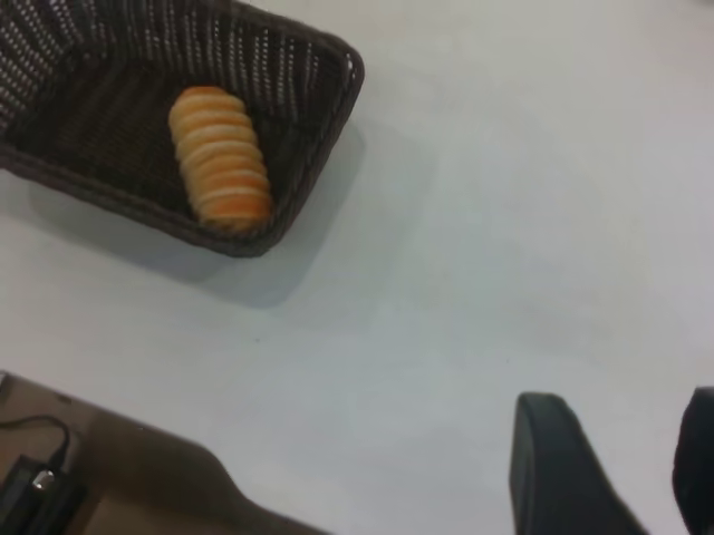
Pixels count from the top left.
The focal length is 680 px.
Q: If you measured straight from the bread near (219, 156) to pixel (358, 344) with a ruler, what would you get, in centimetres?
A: Estimated: 17.5 cm.
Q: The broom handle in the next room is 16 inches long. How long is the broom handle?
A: The broom handle is 16 inches long.
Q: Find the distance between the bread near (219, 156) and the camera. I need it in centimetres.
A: Somewhere near 50.5 cm.
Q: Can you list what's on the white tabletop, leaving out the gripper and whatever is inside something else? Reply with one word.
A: Basket
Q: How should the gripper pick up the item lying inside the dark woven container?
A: Close the fingers gently around its middle so it isn't squashed, and lift it clear of the rim.
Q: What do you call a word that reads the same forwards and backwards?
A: A word that reads the same both ways is called a palindrome.
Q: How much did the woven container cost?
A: Can't tell from the photo.
